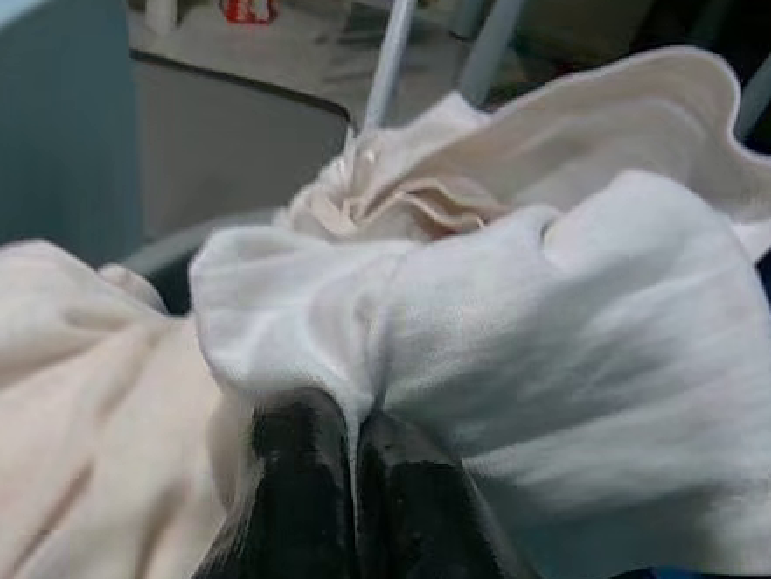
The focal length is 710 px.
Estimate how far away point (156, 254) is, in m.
0.28
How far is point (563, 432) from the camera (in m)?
0.10
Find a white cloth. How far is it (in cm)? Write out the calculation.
Location: (583, 341)
Endpoints: (205, 353), (766, 309)
Size in pixels = √((766 - 205)² + (353 - 309)²) = 563 px
Physical size ≈ 8.5 cm
Depth = focal length · physical size / size in pixels = 710 · 8.5 / 563 = 10.7 cm
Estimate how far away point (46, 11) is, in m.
0.29
